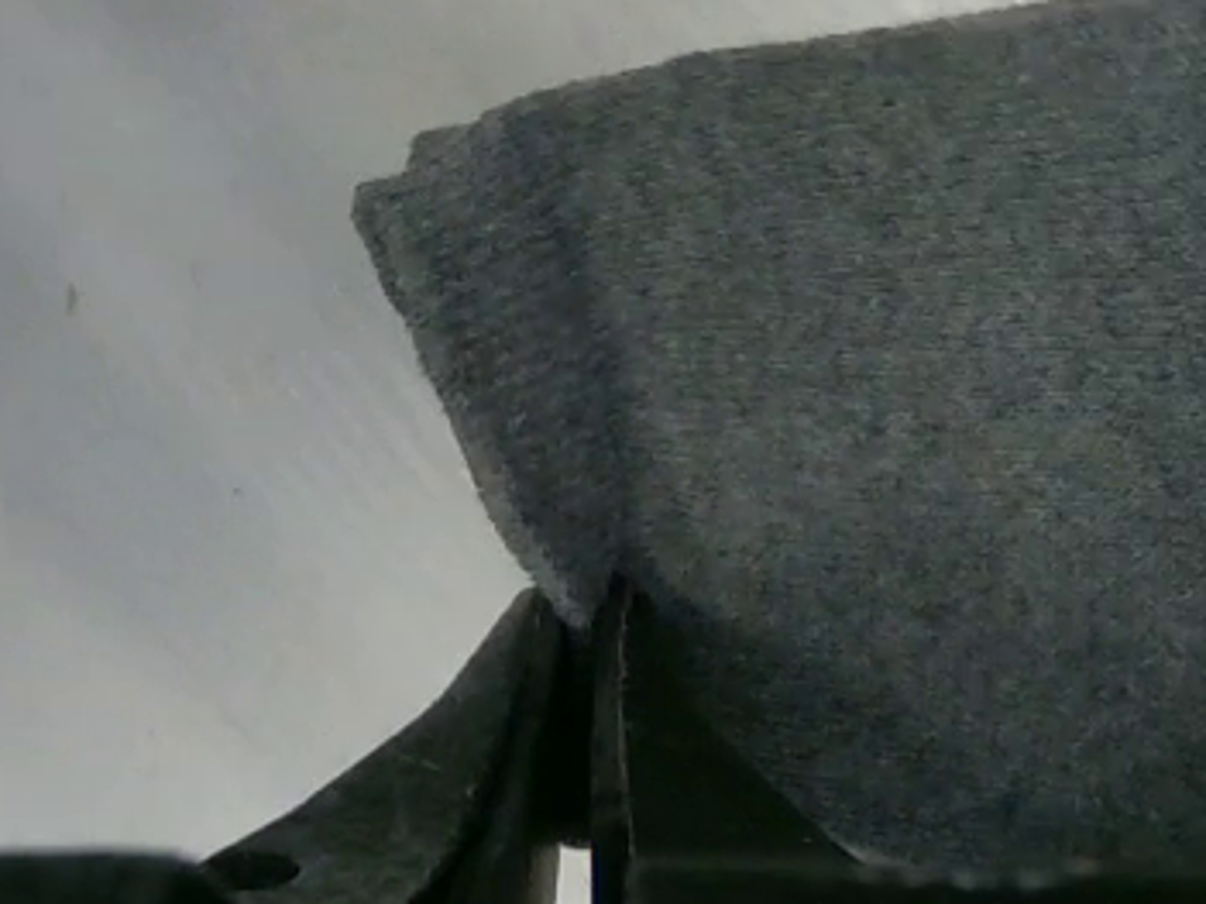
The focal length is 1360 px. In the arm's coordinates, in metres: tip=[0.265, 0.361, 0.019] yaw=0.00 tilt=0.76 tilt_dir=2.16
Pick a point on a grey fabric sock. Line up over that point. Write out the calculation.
Grey fabric sock: pixel (1132, 424)
Spot straight below the gripper: (607, 608)
Error right in the picture ≈ 0.054 m
Error up in the picture ≈ 0.028 m
Picture right, in the arm's axes = (cos(yaw), sin(yaw)) = (cos(0.00), sin(0.00)) = (1.000, 0.000)
Picture up, in the arm's axes = (-sin(yaw), cos(yaw)) = (0.000, 1.000)
Move = error right * picture right + error up * picture up = 0.054 * (1.000, 0.000) + 0.028 * (0.000, 1.000) = (0.054, 0.028) m
New position = tip + move = (0.265, 0.361) + (0.054, 0.028) = (0.319, 0.389) m
Distance to move = sqrt(0.054^2 + 0.028^2) = 0.061 m
Already lined up (within 0.02 m)? 0.061 >= 0.02, so no
